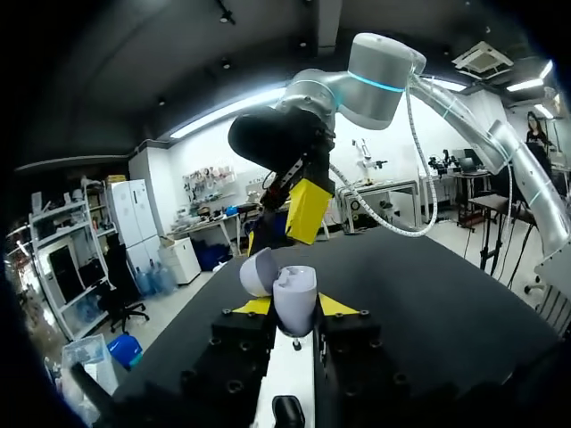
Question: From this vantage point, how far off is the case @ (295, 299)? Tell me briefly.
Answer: That's 9 cm.

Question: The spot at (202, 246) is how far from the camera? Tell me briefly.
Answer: Maybe 308 cm.

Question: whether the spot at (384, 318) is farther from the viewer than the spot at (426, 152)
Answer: nope

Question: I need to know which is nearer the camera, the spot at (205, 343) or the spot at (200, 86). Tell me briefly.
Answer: The spot at (205, 343) sits closer.

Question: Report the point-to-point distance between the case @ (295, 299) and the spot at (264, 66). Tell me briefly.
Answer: I get 339 cm.

